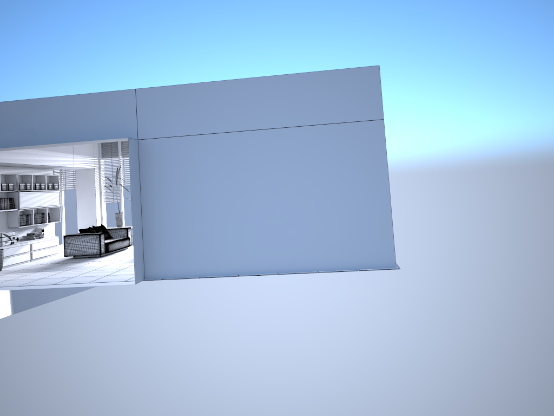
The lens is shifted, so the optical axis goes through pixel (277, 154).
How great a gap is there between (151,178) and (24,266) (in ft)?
15.0

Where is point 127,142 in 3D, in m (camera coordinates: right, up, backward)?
(-4.51, 0.37, -14.36)

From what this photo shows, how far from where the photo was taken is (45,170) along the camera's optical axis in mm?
12641

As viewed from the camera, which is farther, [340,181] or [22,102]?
[22,102]

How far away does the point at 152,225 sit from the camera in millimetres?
7575

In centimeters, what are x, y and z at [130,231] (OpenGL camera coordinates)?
(-377, -196, -1224)

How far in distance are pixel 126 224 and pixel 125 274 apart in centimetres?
1750

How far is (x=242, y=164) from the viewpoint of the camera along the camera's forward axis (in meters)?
7.45

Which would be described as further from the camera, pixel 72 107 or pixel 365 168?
pixel 72 107

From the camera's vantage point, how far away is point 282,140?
7394mm

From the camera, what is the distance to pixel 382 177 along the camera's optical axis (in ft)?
23.5

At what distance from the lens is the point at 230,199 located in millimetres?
7445

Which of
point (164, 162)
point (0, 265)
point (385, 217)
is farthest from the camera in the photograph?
point (0, 265)

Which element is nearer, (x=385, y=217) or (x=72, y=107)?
(x=385, y=217)

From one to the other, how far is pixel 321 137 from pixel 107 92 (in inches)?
140

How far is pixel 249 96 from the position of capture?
750 centimetres

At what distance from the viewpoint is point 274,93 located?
7.46m

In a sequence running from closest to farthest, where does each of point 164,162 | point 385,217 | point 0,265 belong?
1. point 385,217
2. point 164,162
3. point 0,265

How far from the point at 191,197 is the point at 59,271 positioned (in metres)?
3.51

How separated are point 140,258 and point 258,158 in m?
2.42

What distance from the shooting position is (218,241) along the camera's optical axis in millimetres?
7427

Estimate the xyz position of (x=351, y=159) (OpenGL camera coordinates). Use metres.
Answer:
(1.14, -0.07, -7.25)

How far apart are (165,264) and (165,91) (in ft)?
9.04
